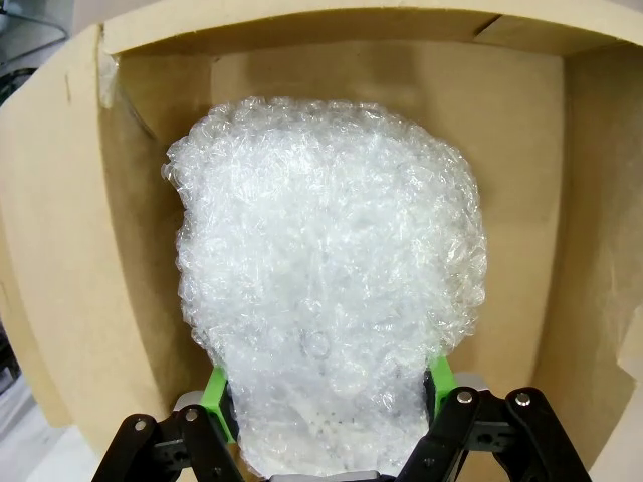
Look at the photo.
Operator: From where this photo was taken, how far away is the box at 563,201? Round it.
Robot: 16 cm
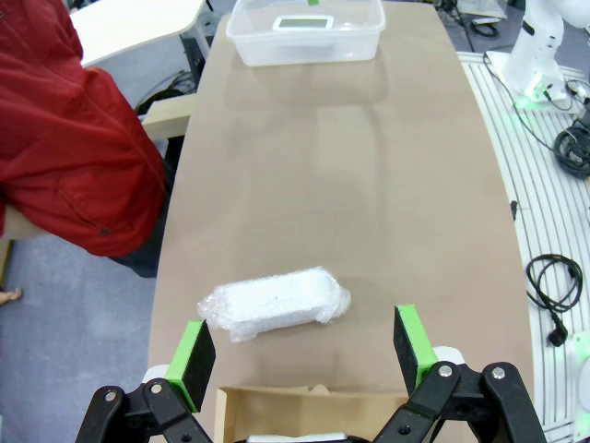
Operator: From where this photo was taken, how far away is the brown cardboard box at 277,410? Round it.
Robot: 42 cm
